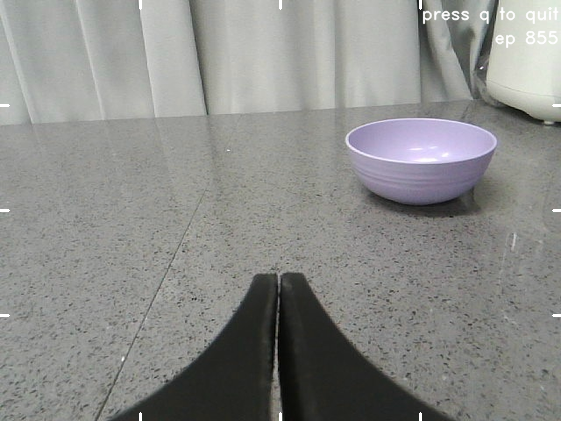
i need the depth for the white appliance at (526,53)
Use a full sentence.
In camera coordinates, the white appliance at (526,53) has a depth of 600 mm.

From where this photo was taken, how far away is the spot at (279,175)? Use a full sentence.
The distance between the lens and the spot at (279,175) is 511 mm.

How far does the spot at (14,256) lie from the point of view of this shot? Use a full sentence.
The spot at (14,256) has a depth from the camera of 382 mm.

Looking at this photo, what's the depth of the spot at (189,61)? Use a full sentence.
Along the camera's viewing axis, the spot at (189,61) is 757 mm out.

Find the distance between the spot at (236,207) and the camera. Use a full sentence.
The estimated depth of the spot at (236,207) from the camera is 443 mm.

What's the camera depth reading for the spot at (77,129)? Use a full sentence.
In camera coordinates, the spot at (77,129) has a depth of 762 mm.

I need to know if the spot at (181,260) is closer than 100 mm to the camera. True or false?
false

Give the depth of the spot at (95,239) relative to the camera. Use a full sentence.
As far as I can tell, the spot at (95,239) is 399 mm from the camera.

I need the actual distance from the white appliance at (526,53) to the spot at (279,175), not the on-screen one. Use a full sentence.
A straight line from the white appliance at (526,53) to the spot at (279,175) would be 385 mm long.

